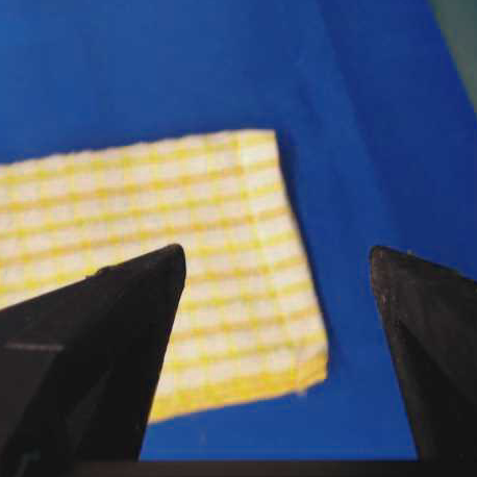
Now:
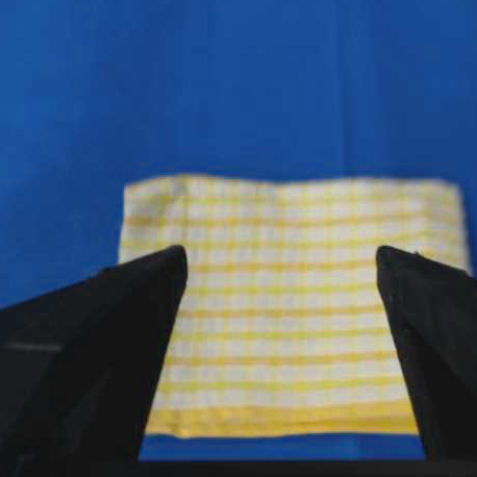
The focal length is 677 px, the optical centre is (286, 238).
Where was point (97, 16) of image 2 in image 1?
out of view
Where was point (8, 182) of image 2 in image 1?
out of view
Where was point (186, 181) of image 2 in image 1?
out of view
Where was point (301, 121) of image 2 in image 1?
out of view
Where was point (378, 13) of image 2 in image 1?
out of view
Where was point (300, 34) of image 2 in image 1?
out of view
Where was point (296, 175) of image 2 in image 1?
out of view
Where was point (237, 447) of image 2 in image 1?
out of view
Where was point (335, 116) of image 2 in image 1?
out of view
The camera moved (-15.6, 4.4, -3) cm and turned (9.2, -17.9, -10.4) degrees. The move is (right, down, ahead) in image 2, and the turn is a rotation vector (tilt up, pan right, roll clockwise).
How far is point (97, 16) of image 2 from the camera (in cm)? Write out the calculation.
In image 1: out of view, so can't triangulate
Depth ≈ 48.5 cm
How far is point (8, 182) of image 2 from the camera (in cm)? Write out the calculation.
In image 1: out of view, so can't triangulate
Depth ≈ 41.0 cm
